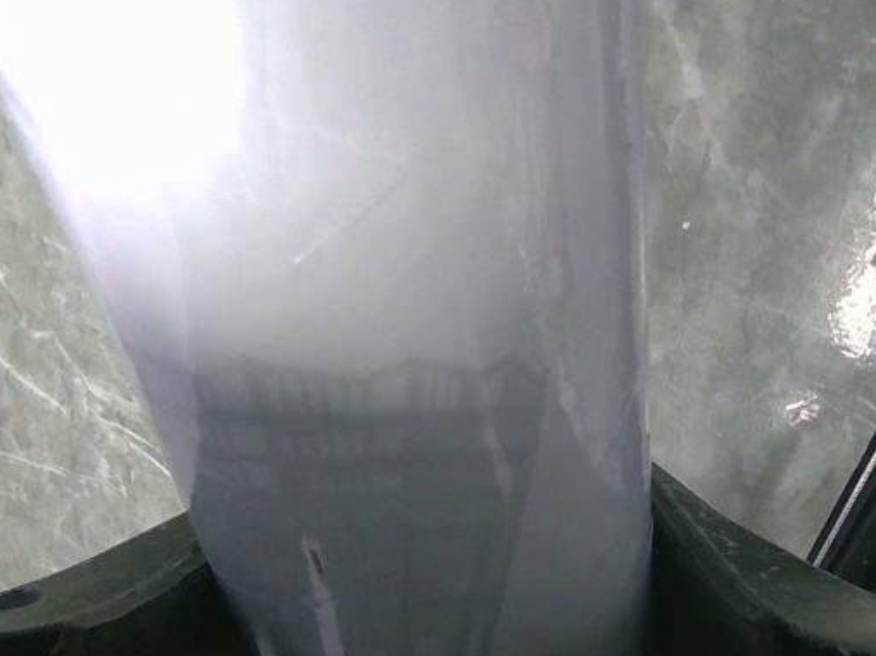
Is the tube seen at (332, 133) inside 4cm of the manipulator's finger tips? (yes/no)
No
